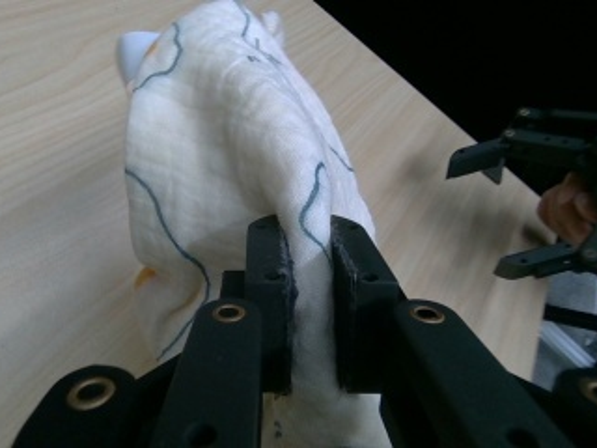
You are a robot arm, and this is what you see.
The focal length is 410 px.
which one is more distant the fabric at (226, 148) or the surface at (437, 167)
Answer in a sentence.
Of the fabric at (226, 148) and the surface at (437, 167), the one with the larger depth is the surface at (437, 167).
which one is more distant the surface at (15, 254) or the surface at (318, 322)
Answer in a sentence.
Of the surface at (15, 254) and the surface at (318, 322), the one with the larger depth is the surface at (15, 254).
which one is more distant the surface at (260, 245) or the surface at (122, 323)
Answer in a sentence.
Of the surface at (260, 245) and the surface at (122, 323), the one with the larger depth is the surface at (122, 323).
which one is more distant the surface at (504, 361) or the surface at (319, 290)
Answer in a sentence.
Of the surface at (504, 361) and the surface at (319, 290), the one with the larger depth is the surface at (504, 361).
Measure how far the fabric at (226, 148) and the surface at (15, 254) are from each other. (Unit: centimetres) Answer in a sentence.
The distance from the fabric at (226, 148) to the surface at (15, 254) is 13.0 cm.
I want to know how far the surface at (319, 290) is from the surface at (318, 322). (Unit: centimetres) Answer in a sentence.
The segment joining the surface at (319, 290) and the surface at (318, 322) has a length of 0.7 cm.
